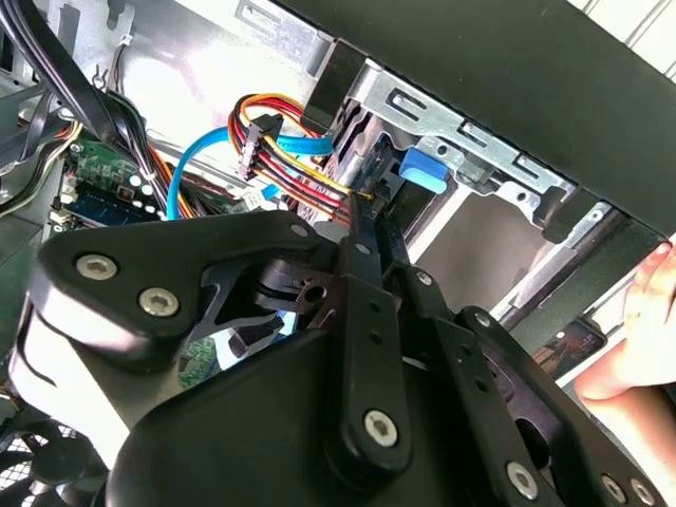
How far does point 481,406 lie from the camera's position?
79 millimetres

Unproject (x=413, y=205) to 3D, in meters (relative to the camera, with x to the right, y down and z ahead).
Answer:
(0.029, -0.017, 0.158)

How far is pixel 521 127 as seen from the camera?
0.402 feet

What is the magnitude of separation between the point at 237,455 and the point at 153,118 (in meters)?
0.285

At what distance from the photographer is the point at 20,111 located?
0.686 feet

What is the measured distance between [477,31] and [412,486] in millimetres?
107

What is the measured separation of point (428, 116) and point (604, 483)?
98 millimetres

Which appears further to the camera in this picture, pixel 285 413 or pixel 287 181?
pixel 287 181

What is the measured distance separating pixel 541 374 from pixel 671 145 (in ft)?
0.275

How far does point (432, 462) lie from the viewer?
0.072m

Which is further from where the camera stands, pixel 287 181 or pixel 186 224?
pixel 287 181

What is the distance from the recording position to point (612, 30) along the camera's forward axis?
0.260 m

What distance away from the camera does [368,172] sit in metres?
0.158

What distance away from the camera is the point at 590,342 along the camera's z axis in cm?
40.5

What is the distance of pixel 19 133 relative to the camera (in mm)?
216

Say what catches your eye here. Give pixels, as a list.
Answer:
- blue data cable (184, 161)

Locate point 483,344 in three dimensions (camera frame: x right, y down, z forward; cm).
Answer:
(3.9, 2.5, 11.0)

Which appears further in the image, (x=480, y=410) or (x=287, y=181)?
(x=287, y=181)
